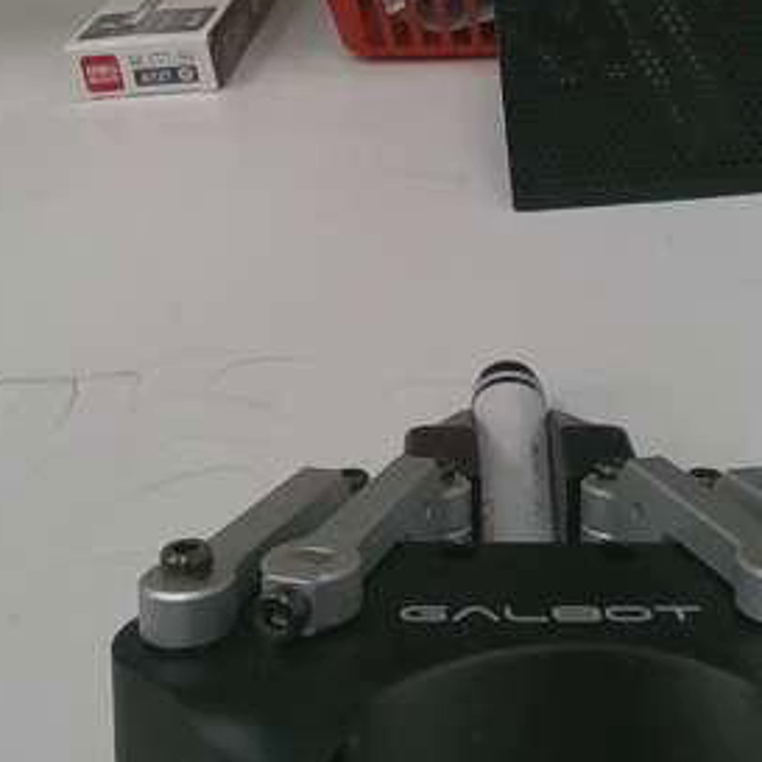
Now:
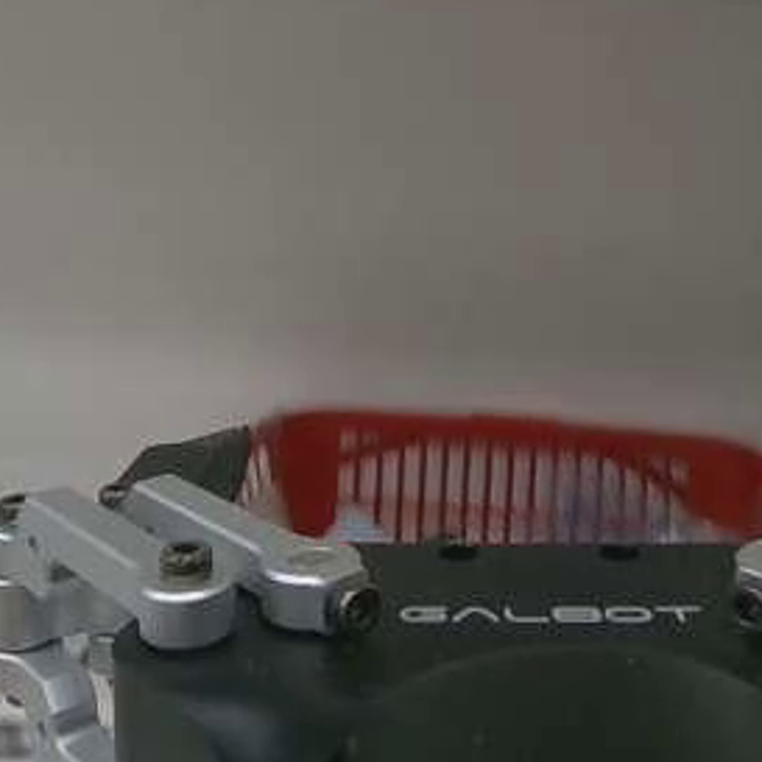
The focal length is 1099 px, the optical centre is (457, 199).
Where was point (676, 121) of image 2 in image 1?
out of view
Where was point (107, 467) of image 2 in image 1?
out of view
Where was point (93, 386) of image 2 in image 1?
out of view
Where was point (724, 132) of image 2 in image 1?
out of view
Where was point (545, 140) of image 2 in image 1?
out of view
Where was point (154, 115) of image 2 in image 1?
out of view
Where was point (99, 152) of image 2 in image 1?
out of view
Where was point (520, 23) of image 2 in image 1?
out of view
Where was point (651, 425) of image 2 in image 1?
out of view
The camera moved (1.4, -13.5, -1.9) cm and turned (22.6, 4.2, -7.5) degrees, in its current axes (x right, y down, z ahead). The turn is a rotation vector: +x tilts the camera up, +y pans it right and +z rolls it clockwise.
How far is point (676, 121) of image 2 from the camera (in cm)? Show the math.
Same point in image 1: out of view, so can't triangulate
Depth by eye ≈ 52.8 cm
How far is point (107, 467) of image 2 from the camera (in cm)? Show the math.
Same point in image 1: out of view, so can't triangulate
Depth by eye ≈ 58.7 cm
